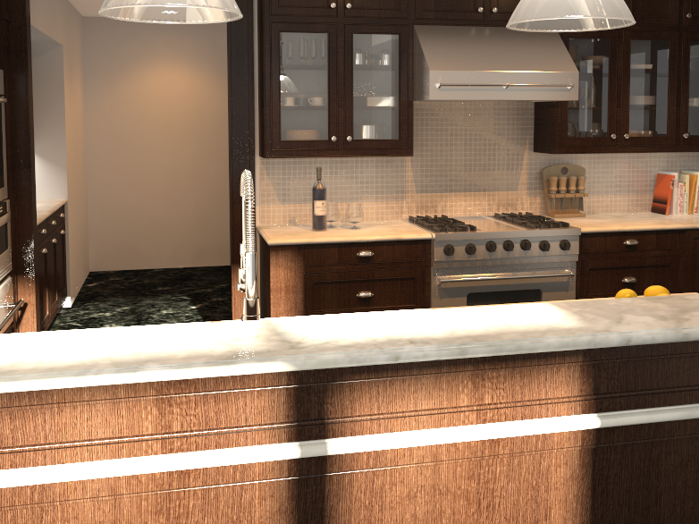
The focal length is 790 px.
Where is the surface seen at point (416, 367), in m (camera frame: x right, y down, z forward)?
(0.14, 0.22, 1.71)

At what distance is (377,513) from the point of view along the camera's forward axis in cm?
176

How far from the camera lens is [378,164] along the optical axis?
502 centimetres

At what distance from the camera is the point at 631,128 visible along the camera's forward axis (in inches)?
198

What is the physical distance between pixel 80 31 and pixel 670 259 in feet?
18.7

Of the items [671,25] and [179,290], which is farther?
[179,290]

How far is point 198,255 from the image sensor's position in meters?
8.40

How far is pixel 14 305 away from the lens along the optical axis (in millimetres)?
4306

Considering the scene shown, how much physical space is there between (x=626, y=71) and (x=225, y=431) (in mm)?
4180

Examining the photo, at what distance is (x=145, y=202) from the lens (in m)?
8.18

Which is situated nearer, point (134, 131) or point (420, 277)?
point (420, 277)

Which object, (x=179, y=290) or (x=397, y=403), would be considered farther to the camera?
(x=179, y=290)

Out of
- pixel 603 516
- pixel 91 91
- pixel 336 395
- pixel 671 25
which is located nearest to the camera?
pixel 336 395

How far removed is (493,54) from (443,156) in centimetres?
80

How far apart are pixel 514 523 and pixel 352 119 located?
10.3 feet

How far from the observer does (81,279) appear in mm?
7483

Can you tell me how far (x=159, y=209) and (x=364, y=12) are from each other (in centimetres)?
434

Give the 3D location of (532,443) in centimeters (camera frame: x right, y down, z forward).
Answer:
(41, 40, 181)

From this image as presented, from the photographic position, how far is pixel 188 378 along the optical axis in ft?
5.25

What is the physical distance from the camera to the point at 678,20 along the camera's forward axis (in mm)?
4974

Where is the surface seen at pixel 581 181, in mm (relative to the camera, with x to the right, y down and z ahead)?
(1541, -537, 5207)

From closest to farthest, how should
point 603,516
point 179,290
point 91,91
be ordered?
point 603,516, point 179,290, point 91,91

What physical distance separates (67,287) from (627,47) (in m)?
4.75
